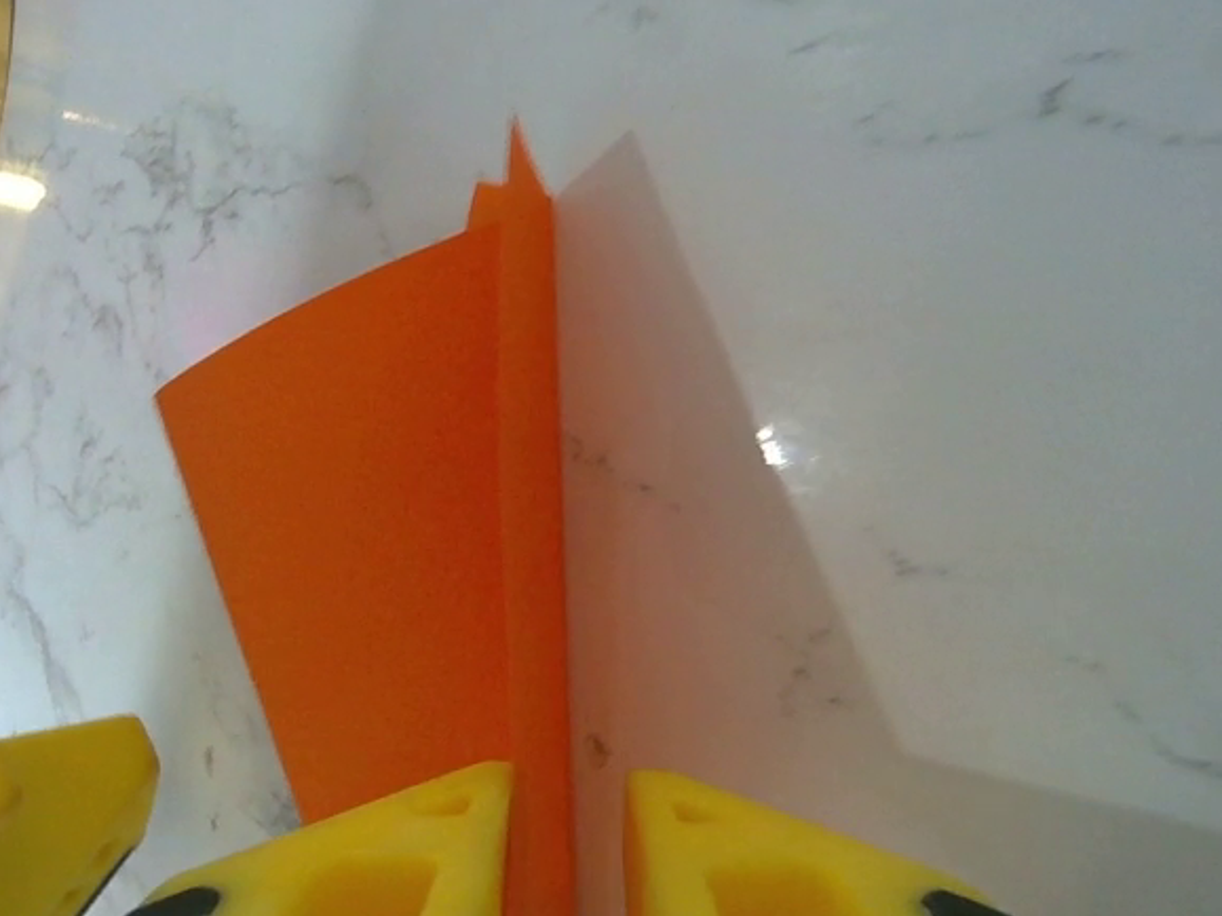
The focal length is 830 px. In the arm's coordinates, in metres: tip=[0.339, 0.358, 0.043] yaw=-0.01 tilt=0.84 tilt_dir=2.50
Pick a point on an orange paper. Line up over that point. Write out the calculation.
Orange paper: pixel (366, 448)
Spot straight below the gripper: (712, 755)
Offset right in the image ≈ -0.065 m
Offset up in the image ≈ 0.045 m
Image right, in the arm's axes = (cos(yaw), sin(yaw)) = (cos(-0.01), sin(-0.01)) = (1.000, -0.010)
Image up, in the arm's axes = (-sin(yaw), cos(yaw)) = (0.010, 1.000)
Move = offset right × image right + offset up × image up = -0.065 × (1.000, -0.010) + 0.045 × (0.010, 1.000) = (-0.065, 0.046) m
New position = tip + move = (0.339, 0.358) + (-0.065, 0.046) = (0.274, 0.404) m
Distance to move = √((-0.065)² + 0.046²) = 0.080 m
Lined up before the move (within 0.02 m)? 0.080 ≥ 0.02, so no
